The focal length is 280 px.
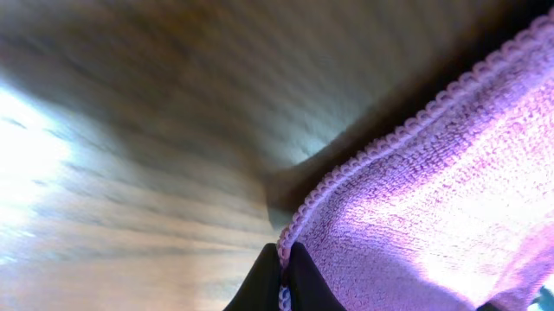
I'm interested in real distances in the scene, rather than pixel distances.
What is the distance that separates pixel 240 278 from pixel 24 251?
0.09 m

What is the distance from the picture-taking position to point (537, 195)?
126 millimetres

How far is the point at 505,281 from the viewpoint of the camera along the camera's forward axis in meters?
0.21

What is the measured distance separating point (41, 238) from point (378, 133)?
0.09 m

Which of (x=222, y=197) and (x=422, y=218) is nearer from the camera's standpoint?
(x=222, y=197)

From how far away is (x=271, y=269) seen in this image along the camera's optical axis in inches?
2.90

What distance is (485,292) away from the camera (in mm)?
218

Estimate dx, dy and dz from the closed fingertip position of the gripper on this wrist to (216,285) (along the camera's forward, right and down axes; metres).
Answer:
(0.041, -0.030, 0.029)

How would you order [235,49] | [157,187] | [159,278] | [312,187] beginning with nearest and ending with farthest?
[235,49] → [157,187] → [312,187] → [159,278]

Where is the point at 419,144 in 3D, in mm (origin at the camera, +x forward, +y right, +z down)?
(79, 39, -3)

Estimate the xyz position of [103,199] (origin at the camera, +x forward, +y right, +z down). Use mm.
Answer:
(65, -41, 10)

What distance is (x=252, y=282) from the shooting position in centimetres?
6.8

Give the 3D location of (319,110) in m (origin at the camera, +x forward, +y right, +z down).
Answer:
(0.063, 0.009, -0.010)

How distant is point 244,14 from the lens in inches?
1.66

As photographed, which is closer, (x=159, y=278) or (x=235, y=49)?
(x=235, y=49)

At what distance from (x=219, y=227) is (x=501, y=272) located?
0.21 m

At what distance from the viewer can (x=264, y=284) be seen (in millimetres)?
66

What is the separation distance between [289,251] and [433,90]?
5.8cm

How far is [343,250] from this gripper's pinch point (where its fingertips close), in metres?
0.03

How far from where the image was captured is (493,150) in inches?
3.56

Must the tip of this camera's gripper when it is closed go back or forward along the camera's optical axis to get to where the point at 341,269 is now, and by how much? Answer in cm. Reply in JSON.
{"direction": "forward", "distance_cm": 2.3}

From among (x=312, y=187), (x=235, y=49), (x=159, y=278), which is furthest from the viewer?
(x=159, y=278)

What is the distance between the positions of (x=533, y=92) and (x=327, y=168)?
0.195 feet

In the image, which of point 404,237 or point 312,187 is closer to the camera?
point 312,187

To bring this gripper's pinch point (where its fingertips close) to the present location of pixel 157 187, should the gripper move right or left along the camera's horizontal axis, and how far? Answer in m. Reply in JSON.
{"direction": "left", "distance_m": 0.028}

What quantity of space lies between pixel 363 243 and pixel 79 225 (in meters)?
0.10

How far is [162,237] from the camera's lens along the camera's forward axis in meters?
0.09
